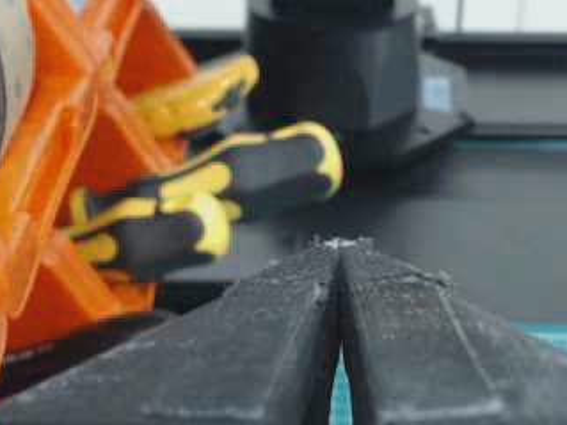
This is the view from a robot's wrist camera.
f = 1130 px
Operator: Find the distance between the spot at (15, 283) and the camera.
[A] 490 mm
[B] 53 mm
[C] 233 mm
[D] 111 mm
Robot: C
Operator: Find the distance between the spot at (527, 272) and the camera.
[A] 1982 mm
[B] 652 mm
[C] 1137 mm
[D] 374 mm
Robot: B
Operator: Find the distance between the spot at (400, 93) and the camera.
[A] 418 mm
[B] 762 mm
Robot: B
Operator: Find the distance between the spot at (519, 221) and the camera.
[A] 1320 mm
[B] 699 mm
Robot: B
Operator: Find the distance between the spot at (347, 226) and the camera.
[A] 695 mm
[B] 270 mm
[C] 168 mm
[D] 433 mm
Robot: A
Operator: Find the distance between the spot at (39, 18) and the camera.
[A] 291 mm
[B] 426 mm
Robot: A
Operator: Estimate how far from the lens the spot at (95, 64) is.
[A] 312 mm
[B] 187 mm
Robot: A
